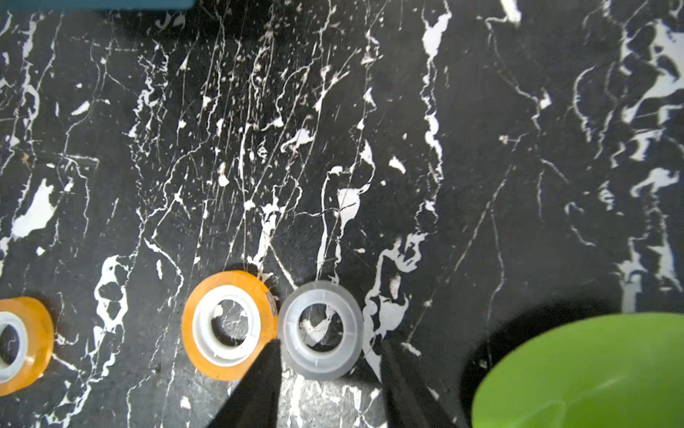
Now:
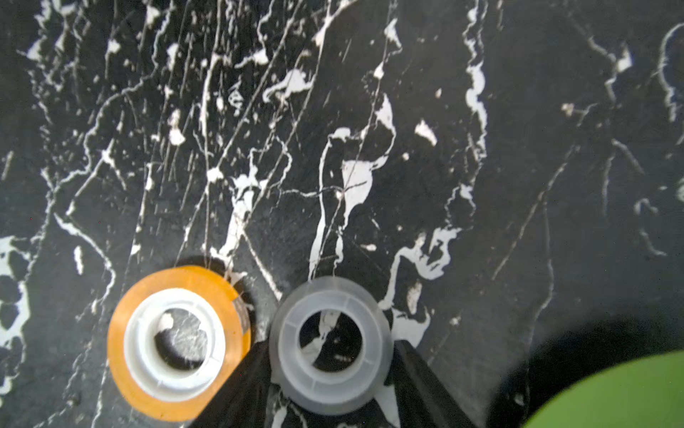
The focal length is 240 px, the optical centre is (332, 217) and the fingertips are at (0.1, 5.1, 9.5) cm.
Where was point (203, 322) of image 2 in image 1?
[245, 309]
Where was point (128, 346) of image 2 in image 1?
[195, 328]
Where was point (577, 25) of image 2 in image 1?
[505, 79]
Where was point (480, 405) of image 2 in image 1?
[450, 369]
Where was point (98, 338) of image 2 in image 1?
[172, 324]
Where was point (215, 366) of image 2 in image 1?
[253, 341]
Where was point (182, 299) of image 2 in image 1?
[230, 293]
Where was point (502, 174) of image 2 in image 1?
[457, 191]
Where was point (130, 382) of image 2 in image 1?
[197, 352]
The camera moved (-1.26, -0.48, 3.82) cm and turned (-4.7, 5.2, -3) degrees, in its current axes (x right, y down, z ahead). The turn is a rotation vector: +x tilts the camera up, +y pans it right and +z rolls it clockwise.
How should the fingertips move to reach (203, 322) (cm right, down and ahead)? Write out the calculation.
In image 1: (245, 309)
Lens distortion: small
Corrected for the turn = (245, 309) rotated by (4.7, -5.2, 3) degrees = (218, 285)
Disparity in y = 285 − 322 = -37 px
Pixels from centre = 285 − 217 = 68 px
Depth = (focal length × move down − pixels from centre × move ahead) / disparity = (240 × (-0.48) − 68 × 3.82) / (-37) = (-115.2 − 259.76) / (-37) = -374.96 / (-37) = 10.1 cm
Right of the camera ≈ -5.4 cm
Down from the camera ≈ 4.2 cm
From the fingertips = (right, down, depth) − fingertips = (-5.4, 4.2, 10.1) − (0.1, 5.1, 9.5) = (-5.5, -0.9, 0.6) cm
Between the fingers? no
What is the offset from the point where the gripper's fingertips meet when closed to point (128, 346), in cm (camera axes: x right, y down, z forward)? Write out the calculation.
In image 1: (195, 328)
Lens distortion: small
Corrected for the turn = (195, 328) rotated by (4.7, -5.2, 3) degrees = (164, 303)
Disparity in y = 303 − 346 = -43 px
Pixels from centre = 303 − 217 = 86 px
Depth = (focal length × move down − pixels from centre × move ahead) / disparity = (240 × (-0.48) − 86 × 3.82) / (-43) = (-115.2 − 328.52) / (-43) = -443.72 / (-43) = 10.3 cm
Right of the camera ≈ -8.8 cm
Down from the camera ≈ 5.2 cm
From the fingertips = (right, down, depth) − fingertips = (-8.8, 5.2, 10.3) − (0.1, 5.1, 9.5) = (-8.9, 0.1, 0.8) cm
Between the fingers? no
